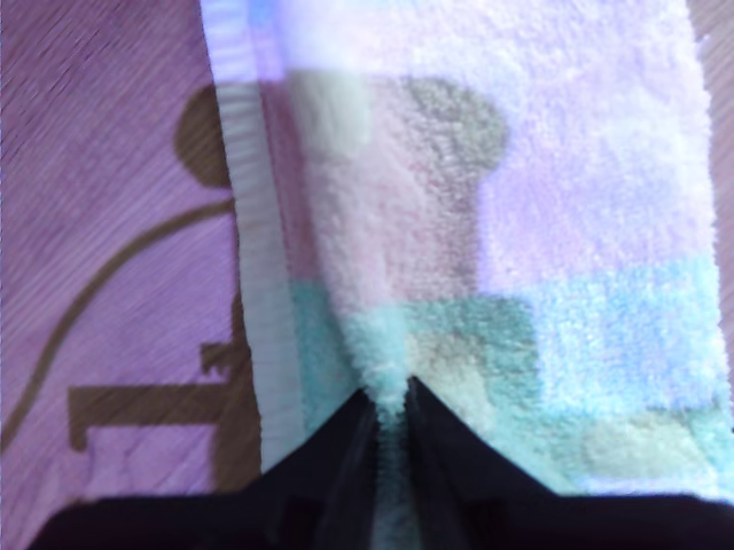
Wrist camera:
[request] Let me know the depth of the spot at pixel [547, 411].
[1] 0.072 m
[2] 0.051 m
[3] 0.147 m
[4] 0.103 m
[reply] 3
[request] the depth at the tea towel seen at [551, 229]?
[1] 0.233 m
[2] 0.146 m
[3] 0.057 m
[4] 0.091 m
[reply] 2
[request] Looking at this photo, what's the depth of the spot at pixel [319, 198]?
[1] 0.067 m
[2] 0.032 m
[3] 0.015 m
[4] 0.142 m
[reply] 4
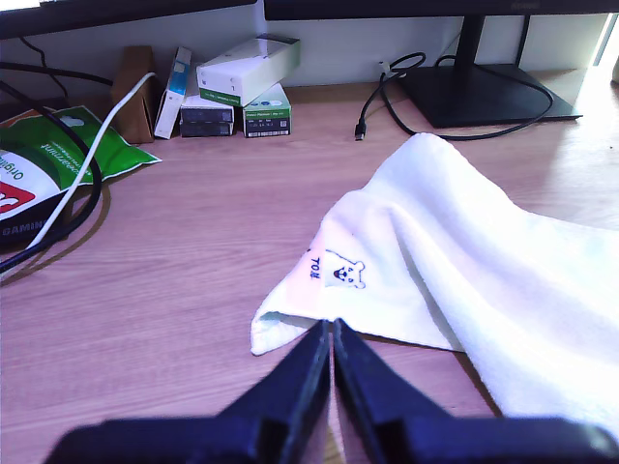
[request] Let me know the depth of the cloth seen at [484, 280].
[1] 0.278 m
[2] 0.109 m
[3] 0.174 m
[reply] 1
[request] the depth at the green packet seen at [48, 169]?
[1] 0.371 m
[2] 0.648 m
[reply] 1
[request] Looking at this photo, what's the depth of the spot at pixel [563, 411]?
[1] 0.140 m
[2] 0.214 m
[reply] 2
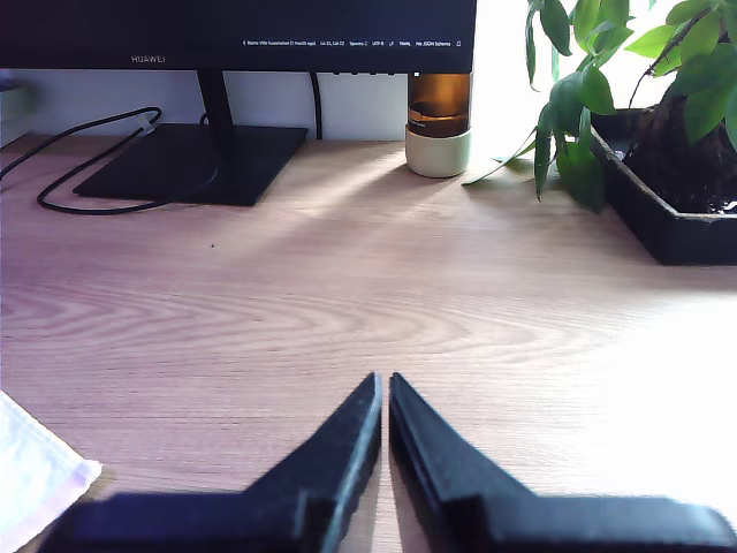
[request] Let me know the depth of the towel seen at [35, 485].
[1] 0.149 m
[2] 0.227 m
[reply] 2
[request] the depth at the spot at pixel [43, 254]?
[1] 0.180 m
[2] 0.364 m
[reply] 2
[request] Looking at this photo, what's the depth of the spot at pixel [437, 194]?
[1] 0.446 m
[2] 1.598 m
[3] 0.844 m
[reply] 1
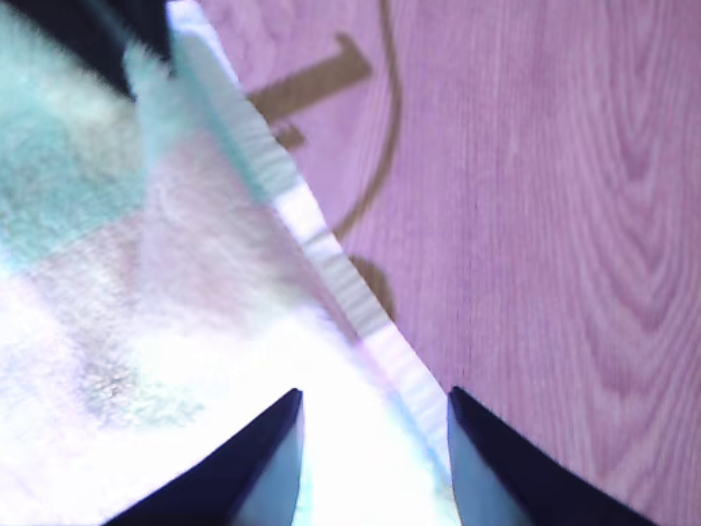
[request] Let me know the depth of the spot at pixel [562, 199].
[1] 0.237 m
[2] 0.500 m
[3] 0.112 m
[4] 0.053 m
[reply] 1
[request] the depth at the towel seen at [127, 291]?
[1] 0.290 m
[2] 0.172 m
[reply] 2
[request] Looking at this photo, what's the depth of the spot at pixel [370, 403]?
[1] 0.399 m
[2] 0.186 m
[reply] 2
